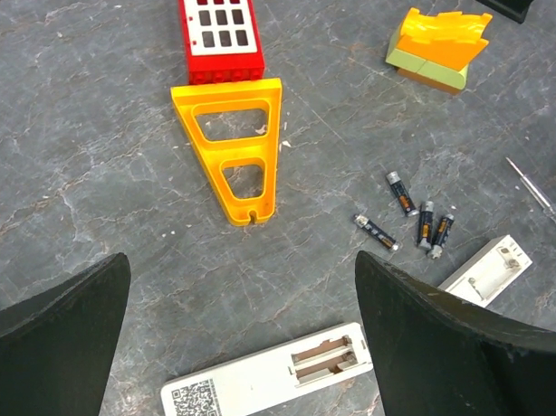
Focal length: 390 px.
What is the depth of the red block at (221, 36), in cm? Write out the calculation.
Physical size ≈ 6.2 cm
Edges: (185, 41), (257, 32)
Size in the image = √((257 - 185)² + (41 - 32)²) = 73 px
Depth = focal length · physical size / size in the image = 390 · 6.2 / 73 = 33.1 cm
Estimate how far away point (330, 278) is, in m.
0.314
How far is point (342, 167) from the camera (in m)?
0.344
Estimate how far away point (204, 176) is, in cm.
32.5
